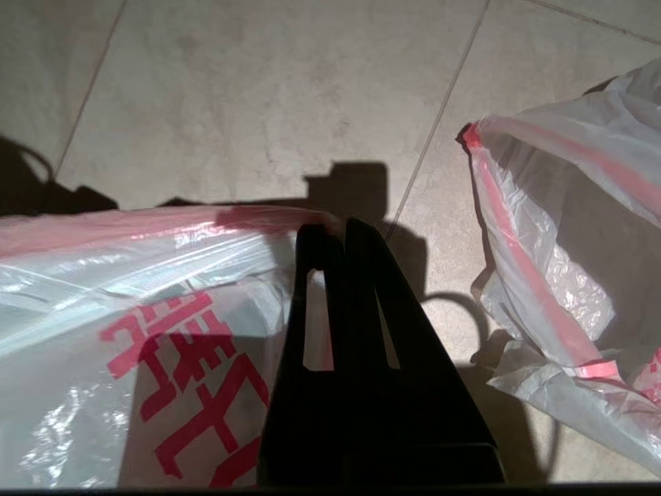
Question: In this picture, how far from the camera is pixel <208, 182>?
(A) 142.0 cm
(B) 39.1 cm
(C) 74.5 cm
Answer: (B) 39.1 cm

Question: I want the one farther from the camera, pixel <597, 149> or pixel <459, 142>.
(A) pixel <459, 142>
(B) pixel <597, 149>
Answer: (A) pixel <459, 142>

Question: camera to the full trash bag @ <610, 226> distance pls
(A) 36.8 cm
(B) 22.1 cm
Answer: (A) 36.8 cm

Question: I'm trying to figure out if pixel <601, 412> or pixel <598, 71> is closer to the camera. Which?
(A) pixel <601, 412>
(B) pixel <598, 71>
Answer: (A) pixel <601, 412>

Question: How far are the full trash bag @ <610, 226> and pixel <601, 412> from each other?
(A) 6.2 cm
(B) 10.3 cm
(C) 17.1 cm
(D) 3.7 cm
Answer: (C) 17.1 cm

Question: Can you tell how far pixel <392, 127> is from the camera?
(A) 57.2 cm
(B) 38.4 cm
Answer: (B) 38.4 cm

Question: From where this photo was taken, how far away is pixel <583, 195>?
(A) 76.9 cm
(B) 36.4 cm
(C) 162.5 cm
Answer: (B) 36.4 cm

